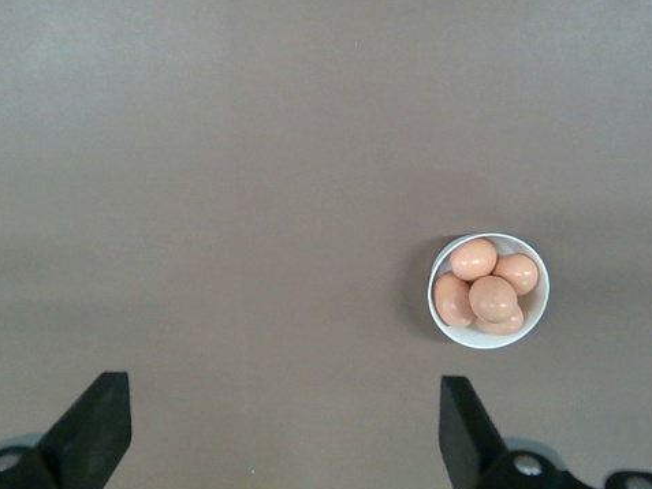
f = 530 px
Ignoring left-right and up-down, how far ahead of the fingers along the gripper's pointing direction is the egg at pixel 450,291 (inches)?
13.5 inches
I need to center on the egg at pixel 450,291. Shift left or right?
right
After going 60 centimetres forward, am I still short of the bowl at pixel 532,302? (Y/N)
N
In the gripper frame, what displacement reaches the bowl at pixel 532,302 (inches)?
8.7 inches right / 3.5 inches down / 13.8 inches forward
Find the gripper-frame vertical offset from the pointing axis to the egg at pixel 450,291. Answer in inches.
2.9 inches down
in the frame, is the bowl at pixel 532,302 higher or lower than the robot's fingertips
higher
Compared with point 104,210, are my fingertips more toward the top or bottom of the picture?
bottom
